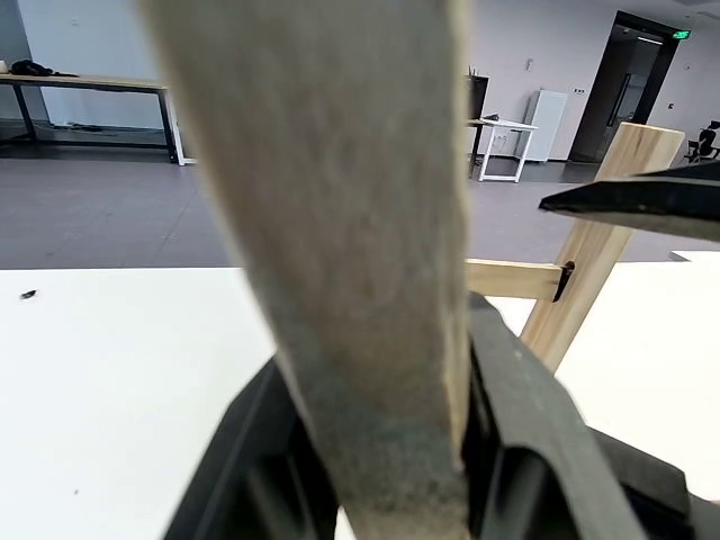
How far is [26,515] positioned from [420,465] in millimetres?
279

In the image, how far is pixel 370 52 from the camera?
0.035 meters

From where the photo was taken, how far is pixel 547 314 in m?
0.242

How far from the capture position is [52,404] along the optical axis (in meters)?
0.264

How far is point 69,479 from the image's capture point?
219 millimetres

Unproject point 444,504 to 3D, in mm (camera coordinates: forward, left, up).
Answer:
(62, -13, -39)

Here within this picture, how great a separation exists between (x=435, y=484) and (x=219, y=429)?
0.040m

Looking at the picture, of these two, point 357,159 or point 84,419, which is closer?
point 357,159

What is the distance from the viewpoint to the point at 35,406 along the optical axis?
260 mm

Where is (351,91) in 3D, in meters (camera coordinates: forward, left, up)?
(0.037, 0.002, 0.021)

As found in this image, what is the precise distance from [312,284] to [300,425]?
27 mm

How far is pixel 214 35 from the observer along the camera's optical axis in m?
0.034

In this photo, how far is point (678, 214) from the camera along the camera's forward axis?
109mm

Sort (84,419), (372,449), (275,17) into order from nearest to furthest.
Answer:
(275,17) → (372,449) → (84,419)

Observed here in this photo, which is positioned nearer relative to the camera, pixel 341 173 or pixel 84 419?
pixel 341 173

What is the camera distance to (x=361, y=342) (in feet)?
0.160

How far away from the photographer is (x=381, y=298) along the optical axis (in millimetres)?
46

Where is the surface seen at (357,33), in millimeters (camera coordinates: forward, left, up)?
(34, 1, 26)

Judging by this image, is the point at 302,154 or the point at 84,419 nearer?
the point at 302,154

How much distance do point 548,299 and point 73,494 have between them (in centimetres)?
33.8

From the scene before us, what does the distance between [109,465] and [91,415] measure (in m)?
0.051

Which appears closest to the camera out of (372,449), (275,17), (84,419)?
(275,17)

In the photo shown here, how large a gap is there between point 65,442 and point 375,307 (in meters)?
0.310
